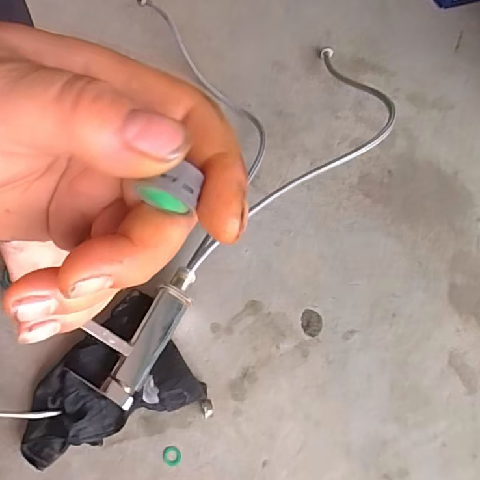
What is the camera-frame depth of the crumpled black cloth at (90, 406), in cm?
61.3
